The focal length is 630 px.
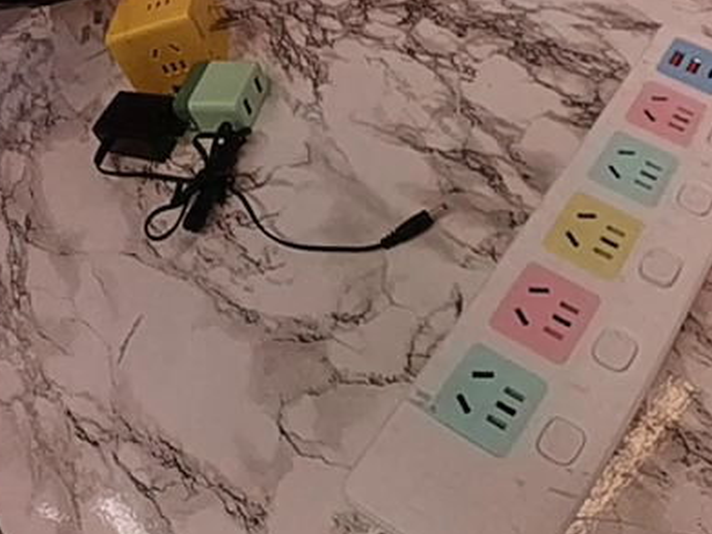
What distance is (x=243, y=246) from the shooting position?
323 mm

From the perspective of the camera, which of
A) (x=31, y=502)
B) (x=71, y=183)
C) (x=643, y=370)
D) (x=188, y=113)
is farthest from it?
(x=71, y=183)

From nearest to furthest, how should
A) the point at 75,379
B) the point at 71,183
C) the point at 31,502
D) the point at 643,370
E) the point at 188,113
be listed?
the point at 643,370 < the point at 31,502 < the point at 75,379 < the point at 188,113 < the point at 71,183

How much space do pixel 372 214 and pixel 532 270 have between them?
0.317ft

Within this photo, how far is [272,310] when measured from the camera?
0.299 metres

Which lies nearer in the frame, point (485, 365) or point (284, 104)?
point (485, 365)

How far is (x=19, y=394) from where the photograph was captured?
0.310 meters

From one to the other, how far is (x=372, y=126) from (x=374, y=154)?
20 mm

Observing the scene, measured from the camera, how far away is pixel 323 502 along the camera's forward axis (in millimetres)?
248

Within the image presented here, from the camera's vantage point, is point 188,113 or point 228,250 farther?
point 188,113

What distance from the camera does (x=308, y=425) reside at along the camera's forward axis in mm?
266

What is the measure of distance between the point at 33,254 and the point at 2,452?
0.409ft

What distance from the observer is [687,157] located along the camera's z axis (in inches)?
10.12

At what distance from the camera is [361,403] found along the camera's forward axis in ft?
0.872

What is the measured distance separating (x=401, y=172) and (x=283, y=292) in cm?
8.7

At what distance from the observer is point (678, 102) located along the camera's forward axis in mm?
274

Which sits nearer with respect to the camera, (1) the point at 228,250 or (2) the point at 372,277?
(2) the point at 372,277

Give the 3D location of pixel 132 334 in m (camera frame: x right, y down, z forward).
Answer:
(-0.116, 0.033, 0.311)

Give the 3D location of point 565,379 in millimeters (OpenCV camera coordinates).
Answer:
(77, 41, 221)

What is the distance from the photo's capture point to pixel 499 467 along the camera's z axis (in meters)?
0.210

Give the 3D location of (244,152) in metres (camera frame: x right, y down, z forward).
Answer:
(-0.064, -0.066, 0.357)

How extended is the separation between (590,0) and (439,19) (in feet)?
0.330
